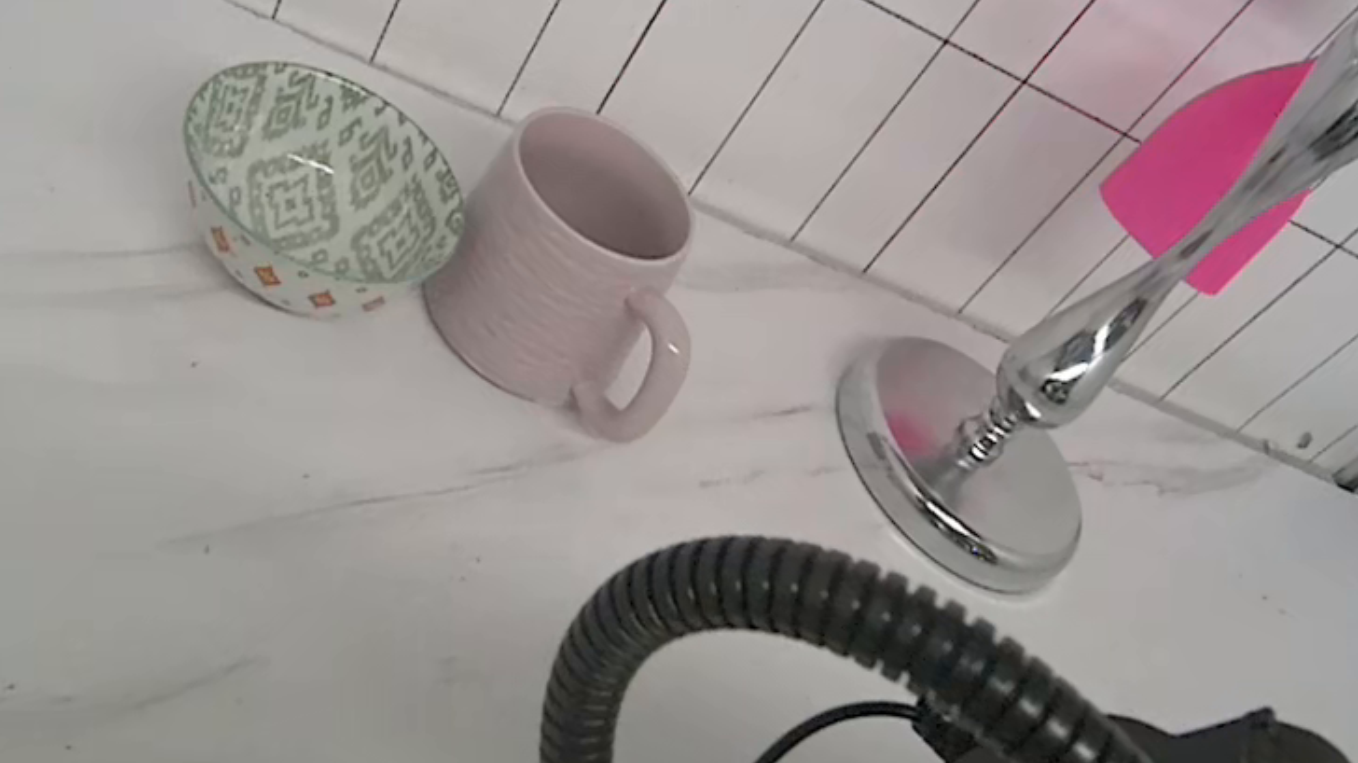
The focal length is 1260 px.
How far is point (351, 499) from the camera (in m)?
0.47
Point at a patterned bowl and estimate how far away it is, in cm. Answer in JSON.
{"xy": [321, 174], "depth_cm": 53.2}
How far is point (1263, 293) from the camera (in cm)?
81.2
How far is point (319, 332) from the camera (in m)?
0.52
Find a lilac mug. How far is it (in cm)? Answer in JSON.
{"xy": [569, 252], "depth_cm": 50.0}
